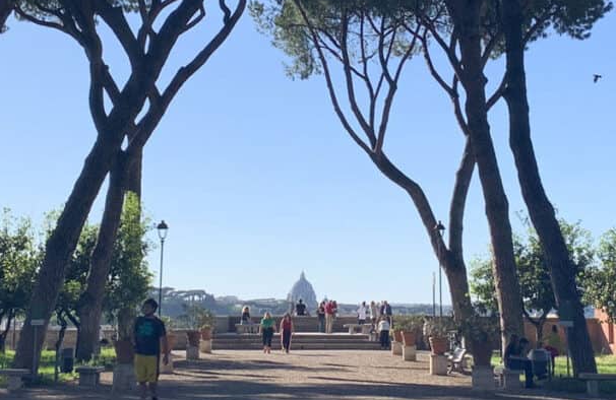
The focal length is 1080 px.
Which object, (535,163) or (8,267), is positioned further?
(8,267)

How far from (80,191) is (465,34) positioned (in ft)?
25.5

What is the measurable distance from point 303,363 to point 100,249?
7174mm

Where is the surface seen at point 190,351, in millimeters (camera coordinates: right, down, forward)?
(-2990, 3868, 27872)

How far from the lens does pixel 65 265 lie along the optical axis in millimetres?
18809

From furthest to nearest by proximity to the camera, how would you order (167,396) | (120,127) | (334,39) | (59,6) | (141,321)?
(334,39) → (59,6) → (120,127) → (167,396) → (141,321)

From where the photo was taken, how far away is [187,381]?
19815 millimetres

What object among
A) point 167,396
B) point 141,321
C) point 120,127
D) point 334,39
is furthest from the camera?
point 334,39

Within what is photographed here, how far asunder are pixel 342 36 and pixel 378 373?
30.5 feet

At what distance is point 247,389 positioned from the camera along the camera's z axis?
17.8 meters

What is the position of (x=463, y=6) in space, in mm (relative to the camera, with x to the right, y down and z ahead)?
(2980, -3722, 20690)

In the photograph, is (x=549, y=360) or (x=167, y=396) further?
(x=549, y=360)

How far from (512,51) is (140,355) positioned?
30.2ft

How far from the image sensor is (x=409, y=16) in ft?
86.5

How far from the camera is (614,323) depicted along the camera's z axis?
107ft

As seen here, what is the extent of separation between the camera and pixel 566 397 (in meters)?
16.6

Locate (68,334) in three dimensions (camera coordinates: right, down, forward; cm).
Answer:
(-801, 450, 3667)

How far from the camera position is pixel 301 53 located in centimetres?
2944

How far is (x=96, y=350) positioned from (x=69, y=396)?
8.43 meters

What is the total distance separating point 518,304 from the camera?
20.2 metres

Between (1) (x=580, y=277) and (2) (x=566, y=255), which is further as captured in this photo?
(1) (x=580, y=277)

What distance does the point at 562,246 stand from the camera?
17.9 metres

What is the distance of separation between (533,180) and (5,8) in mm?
9066
